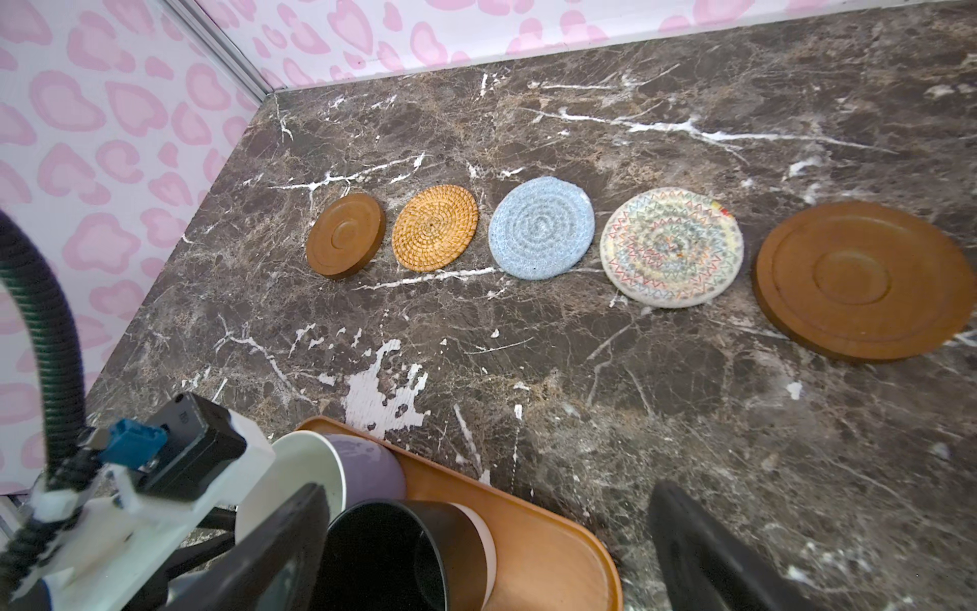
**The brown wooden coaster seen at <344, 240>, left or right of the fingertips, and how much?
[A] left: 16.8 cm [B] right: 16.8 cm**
[A] left: 16.8 cm

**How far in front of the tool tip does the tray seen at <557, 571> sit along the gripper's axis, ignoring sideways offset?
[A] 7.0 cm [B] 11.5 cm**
[A] 7.0 cm

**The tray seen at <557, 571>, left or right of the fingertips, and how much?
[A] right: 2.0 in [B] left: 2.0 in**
[A] right: 2.0 in

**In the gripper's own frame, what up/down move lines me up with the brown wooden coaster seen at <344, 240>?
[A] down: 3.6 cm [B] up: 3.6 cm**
[A] down: 3.6 cm

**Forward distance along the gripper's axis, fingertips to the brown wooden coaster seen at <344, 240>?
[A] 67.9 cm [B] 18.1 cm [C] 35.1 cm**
[C] 35.1 cm

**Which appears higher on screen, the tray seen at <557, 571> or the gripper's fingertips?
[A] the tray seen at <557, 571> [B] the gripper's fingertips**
[B] the gripper's fingertips

